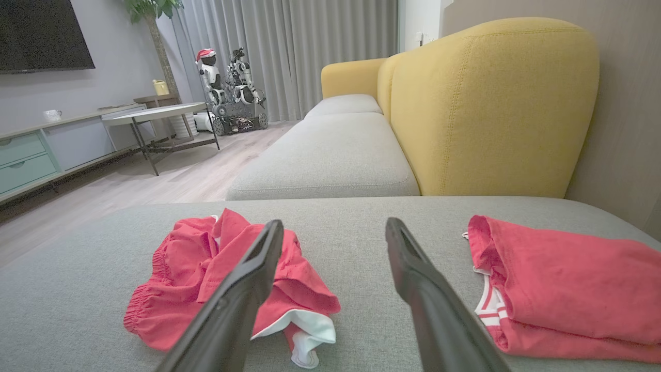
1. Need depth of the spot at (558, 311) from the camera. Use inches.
8.4 in
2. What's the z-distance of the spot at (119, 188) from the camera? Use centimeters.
184.4 cm
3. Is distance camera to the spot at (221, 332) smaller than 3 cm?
no
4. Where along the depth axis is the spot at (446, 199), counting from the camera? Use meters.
0.498 m
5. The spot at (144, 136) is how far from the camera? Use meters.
2.601 m
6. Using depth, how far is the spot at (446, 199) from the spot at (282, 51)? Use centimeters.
371.5 cm
